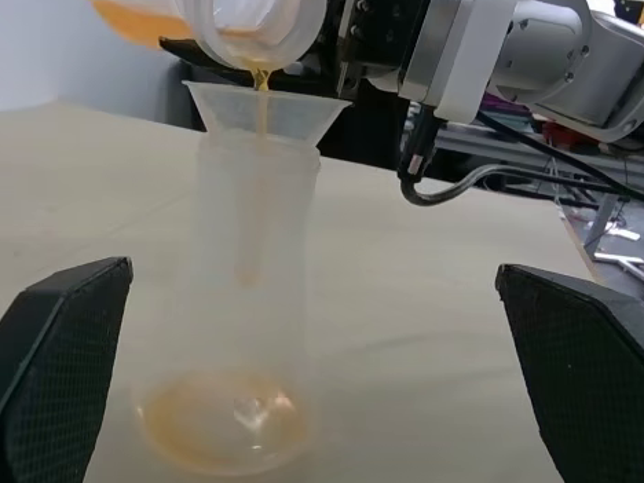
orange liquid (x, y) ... (x=227, y=423)
